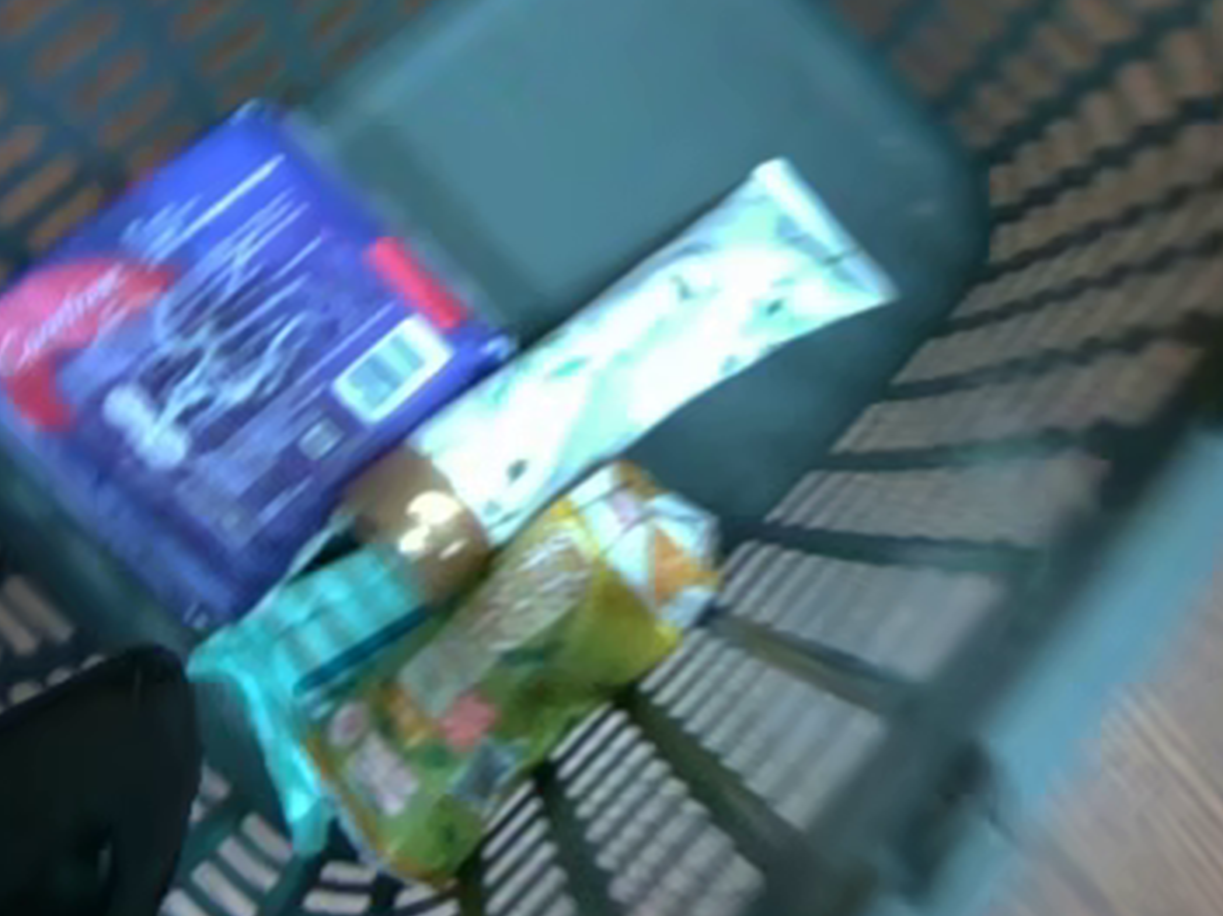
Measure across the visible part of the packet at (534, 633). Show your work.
Actual size ≈ 13.7 cm
Opposite edges: (350, 824), (670, 494)
Apparent size = √((670 - 350)² + (824 - 494)²) = 460 px
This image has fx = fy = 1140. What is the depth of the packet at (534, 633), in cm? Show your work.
Depth = focal length × actual size / apparent size = 1140 × 13.7 / 460 = 34.0 cm
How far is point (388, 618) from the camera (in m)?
0.37
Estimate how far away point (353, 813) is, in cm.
33.6
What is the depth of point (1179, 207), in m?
0.34
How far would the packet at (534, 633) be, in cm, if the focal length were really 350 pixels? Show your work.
Depth = focal length × actual size / apparent size = 350 × 13.7 / 460 = 10.4 cm
